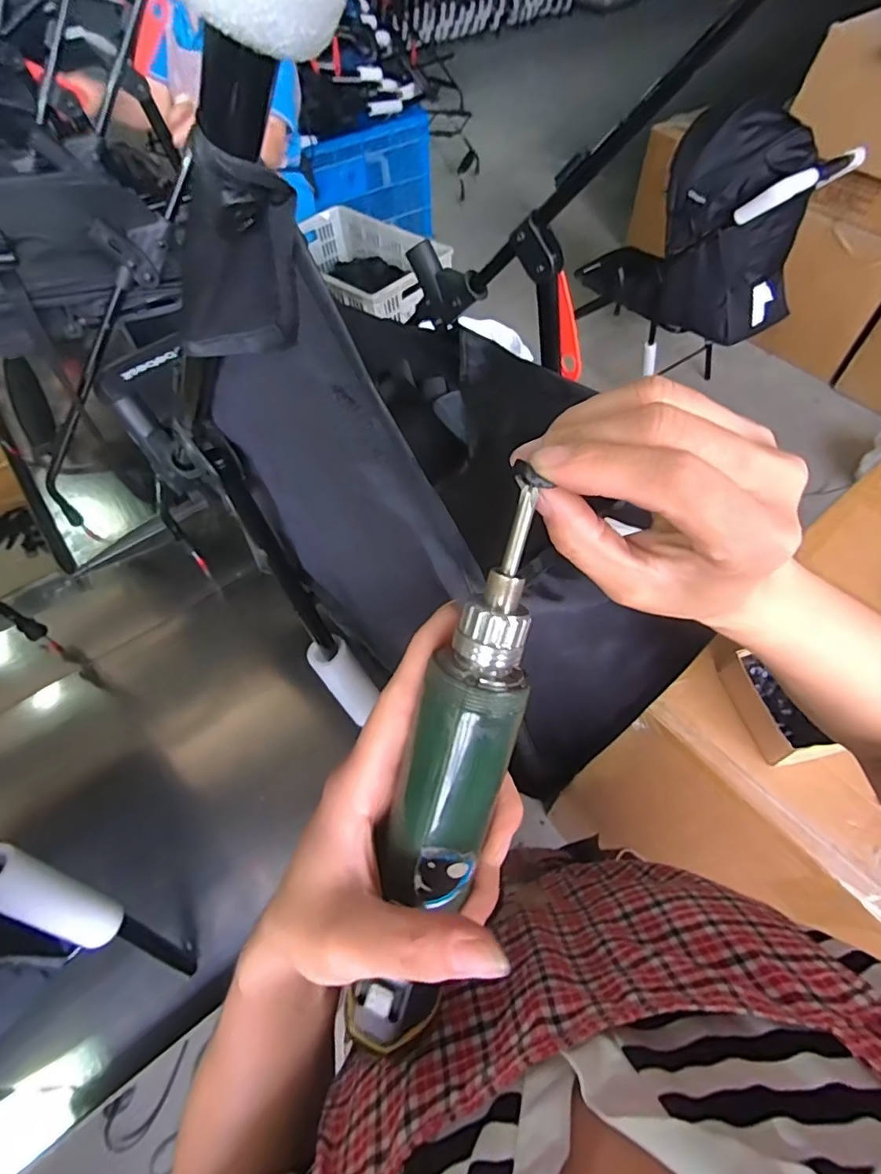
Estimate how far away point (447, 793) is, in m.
0.20
